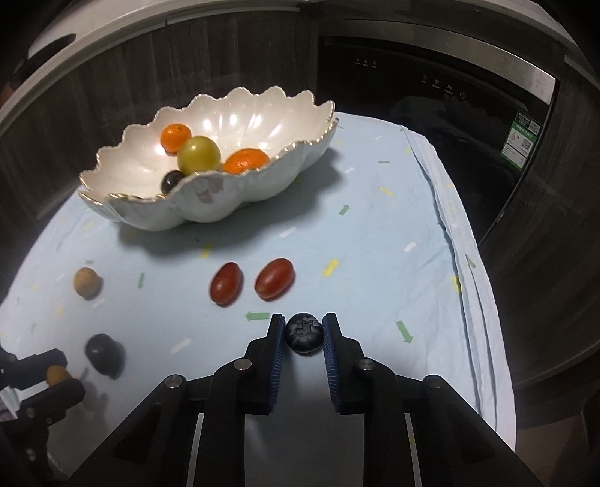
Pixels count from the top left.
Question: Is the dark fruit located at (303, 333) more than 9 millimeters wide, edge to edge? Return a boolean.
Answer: True

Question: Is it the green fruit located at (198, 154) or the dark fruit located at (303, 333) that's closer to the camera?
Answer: The dark fruit

